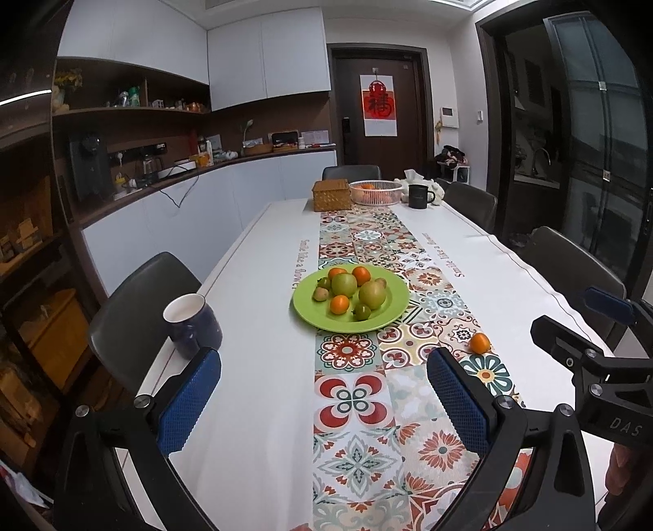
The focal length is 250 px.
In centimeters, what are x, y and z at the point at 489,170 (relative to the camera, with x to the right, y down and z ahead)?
(133.1, -86.0, 156.8)

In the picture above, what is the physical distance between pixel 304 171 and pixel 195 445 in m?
2.025

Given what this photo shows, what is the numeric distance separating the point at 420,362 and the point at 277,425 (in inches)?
8.51

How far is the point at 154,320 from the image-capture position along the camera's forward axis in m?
0.440

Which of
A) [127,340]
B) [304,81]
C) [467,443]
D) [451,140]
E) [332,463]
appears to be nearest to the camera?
[467,443]

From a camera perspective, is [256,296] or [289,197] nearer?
[256,296]

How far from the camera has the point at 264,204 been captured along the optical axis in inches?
81.19

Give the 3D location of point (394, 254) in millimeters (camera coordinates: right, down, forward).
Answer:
(184, -61, 635)

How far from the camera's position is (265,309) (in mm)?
480

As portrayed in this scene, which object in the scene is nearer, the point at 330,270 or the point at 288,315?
the point at 288,315

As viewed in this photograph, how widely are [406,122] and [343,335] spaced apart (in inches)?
97.62

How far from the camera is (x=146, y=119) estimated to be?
45.56 inches

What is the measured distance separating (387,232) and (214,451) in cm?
72.5

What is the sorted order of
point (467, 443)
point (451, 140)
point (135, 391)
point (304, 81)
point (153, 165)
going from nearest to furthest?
point (467, 443) < point (135, 391) < point (153, 165) < point (304, 81) < point (451, 140)

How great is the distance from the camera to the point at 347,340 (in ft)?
1.285

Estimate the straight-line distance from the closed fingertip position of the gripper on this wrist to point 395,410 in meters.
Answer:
0.213

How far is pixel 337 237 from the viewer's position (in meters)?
0.760

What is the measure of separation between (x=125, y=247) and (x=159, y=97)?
1.371 metres

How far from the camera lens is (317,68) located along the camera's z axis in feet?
4.814

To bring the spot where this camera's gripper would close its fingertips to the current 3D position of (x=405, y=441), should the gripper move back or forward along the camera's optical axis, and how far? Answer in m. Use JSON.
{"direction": "forward", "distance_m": 0.103}

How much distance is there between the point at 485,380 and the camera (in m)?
0.281

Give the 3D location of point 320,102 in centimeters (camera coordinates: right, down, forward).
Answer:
(-2.9, -156.5, 185.3)

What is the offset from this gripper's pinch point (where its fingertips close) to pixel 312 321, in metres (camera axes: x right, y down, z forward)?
(-0.019, 0.036, 0.277)

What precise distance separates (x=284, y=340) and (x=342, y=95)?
2432mm

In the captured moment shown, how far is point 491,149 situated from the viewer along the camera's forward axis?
57.46 inches

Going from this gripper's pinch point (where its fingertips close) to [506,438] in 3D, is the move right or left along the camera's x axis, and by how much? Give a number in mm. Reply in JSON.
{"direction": "right", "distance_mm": 53}

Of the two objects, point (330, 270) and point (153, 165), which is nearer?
point (330, 270)
